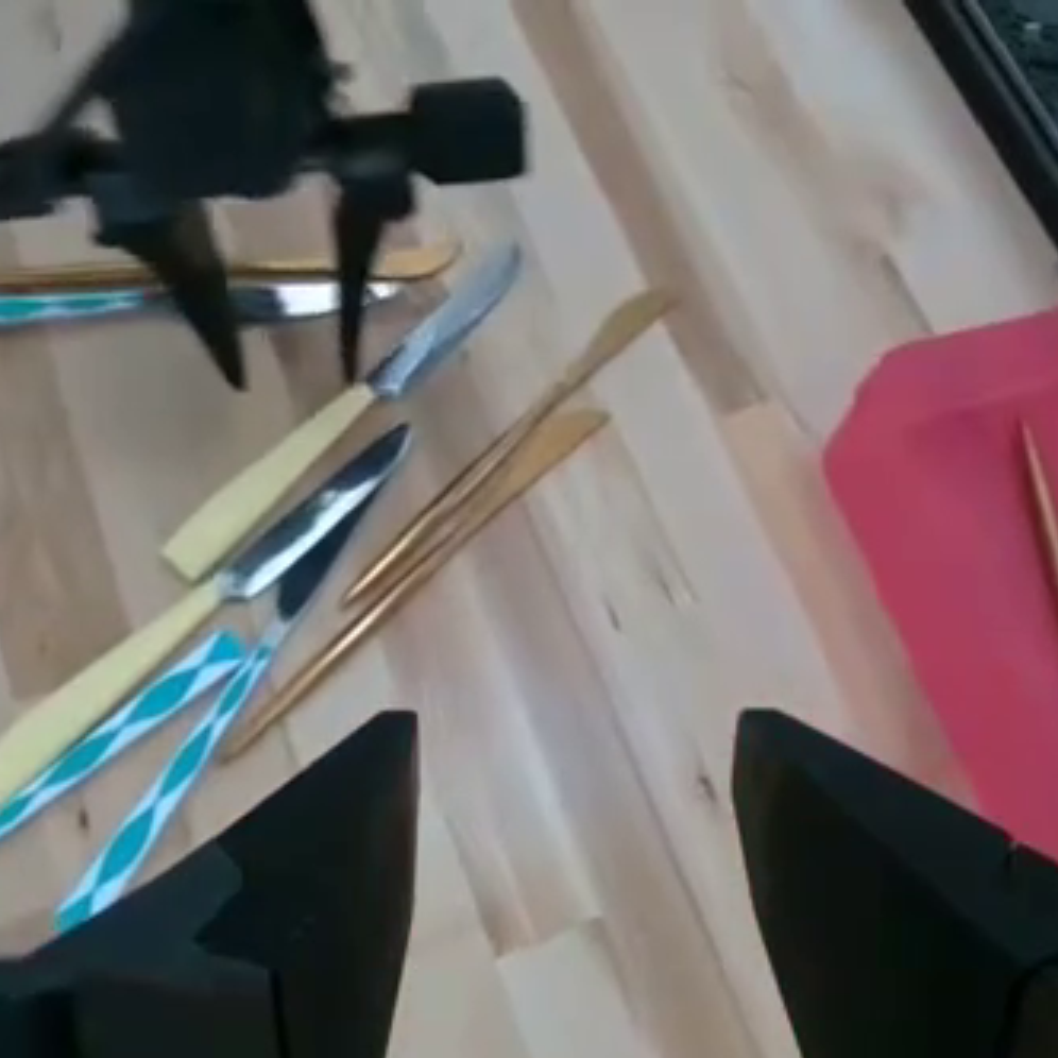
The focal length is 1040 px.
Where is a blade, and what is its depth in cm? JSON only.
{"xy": [345, 492], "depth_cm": 42.4}
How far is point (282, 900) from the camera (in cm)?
6.7
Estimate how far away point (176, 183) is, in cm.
30.4
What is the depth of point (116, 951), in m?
0.060
